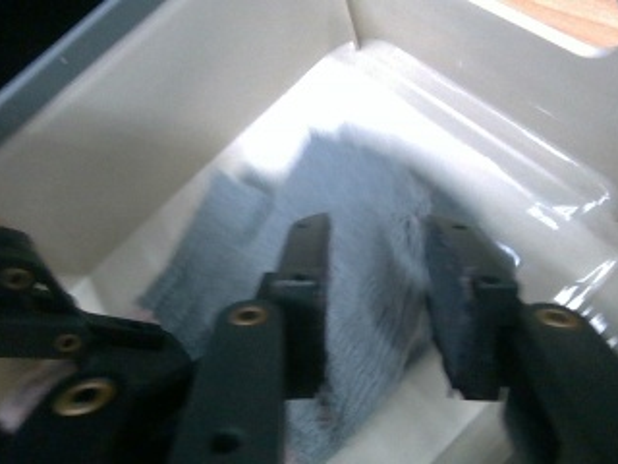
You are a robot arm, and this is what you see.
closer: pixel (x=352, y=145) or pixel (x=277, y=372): pixel (x=277, y=372)
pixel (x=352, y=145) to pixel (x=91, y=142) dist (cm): 11.3
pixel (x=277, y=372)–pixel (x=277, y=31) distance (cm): 18.6
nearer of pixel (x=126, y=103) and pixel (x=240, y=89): pixel (x=126, y=103)
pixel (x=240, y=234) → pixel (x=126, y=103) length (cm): 7.3
